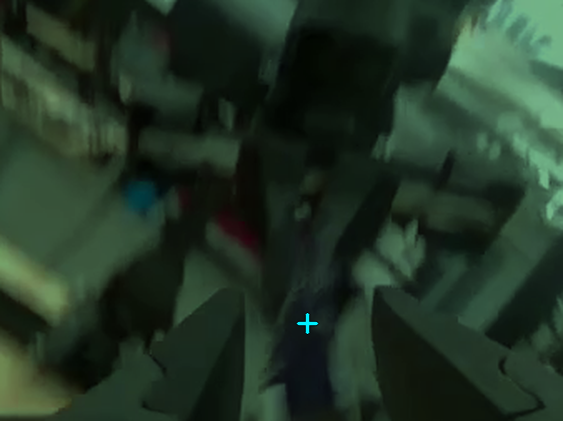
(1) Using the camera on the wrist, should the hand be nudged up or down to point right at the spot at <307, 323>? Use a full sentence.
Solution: From the wrist cam's viewpoint, getting the tool on the spot at <307, 323> means going down.
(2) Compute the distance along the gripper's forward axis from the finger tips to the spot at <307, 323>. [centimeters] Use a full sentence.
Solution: The along-axis distance from the fingertips to the spot at <307, 323> works out to 4.2 cm.
